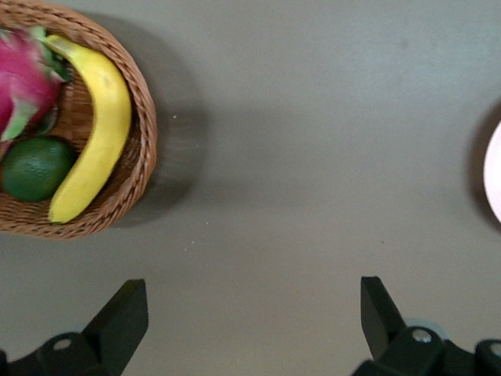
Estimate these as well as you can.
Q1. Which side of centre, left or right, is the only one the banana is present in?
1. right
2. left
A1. 2

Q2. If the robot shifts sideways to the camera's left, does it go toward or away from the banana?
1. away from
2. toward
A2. 2

